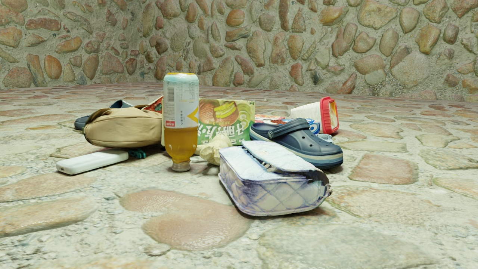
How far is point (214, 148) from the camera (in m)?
0.678
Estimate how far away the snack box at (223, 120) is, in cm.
83.0
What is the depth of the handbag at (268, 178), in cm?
56.2
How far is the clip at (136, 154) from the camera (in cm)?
76.8
